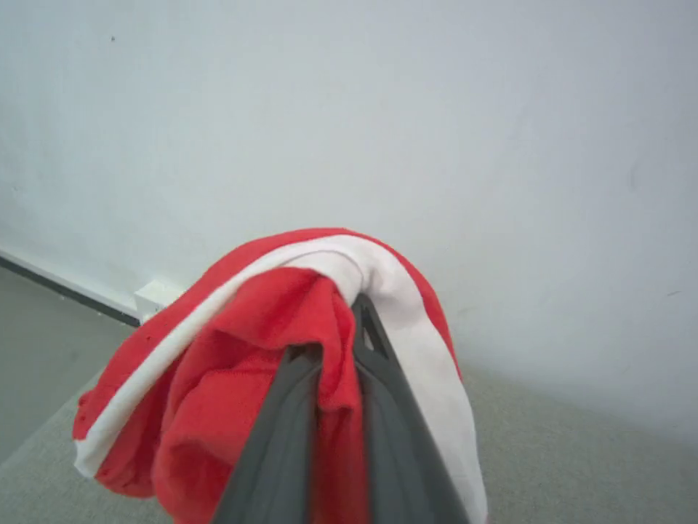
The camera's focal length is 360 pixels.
[request] Which is at a greater distance from the camera, point (313, 27) or point (667, 78)?
[reply] Point (313, 27).
[request] How far from the camera would you say point (447, 23) is?
[reply] 12.9 inches.
[request] I need to know: is point (662, 298) over 8 inches from the camera? Return a boolean.
[reply] True
[request] how far away is point (628, 362) from the camera in this shot
[reply] 17.4 inches.
[request] Which is at a greater distance from the camera, point (476, 378) or point (484, 174)?
[reply] Point (476, 378).
[request] I want to know how far point (313, 27) is from point (484, 174).
[reply] 9.5 inches.
[request] How long would a straight line from point (476, 378) to point (667, 78) be?
[reply] 16.1 inches.
